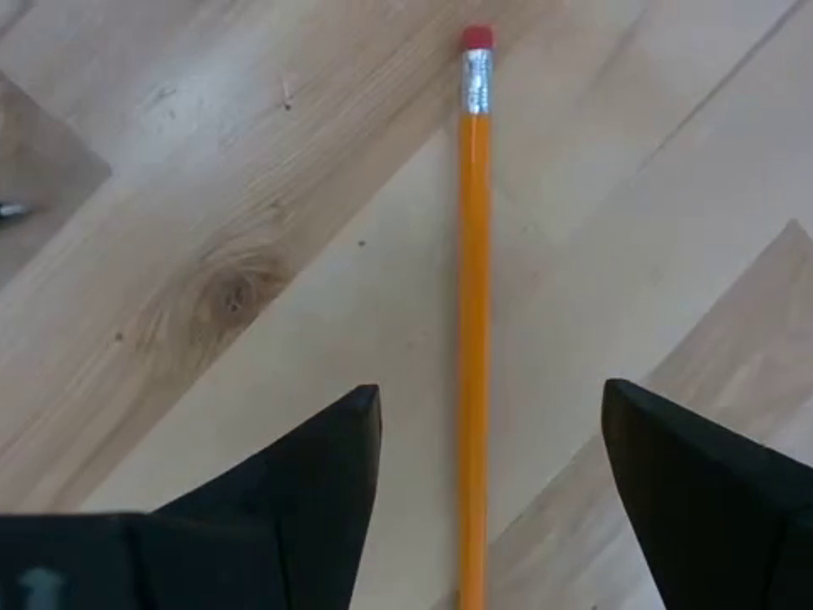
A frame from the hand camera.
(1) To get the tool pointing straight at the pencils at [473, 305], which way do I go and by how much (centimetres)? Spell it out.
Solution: Left zero centimetres, up one centimetre
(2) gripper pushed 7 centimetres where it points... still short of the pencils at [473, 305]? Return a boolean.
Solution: False
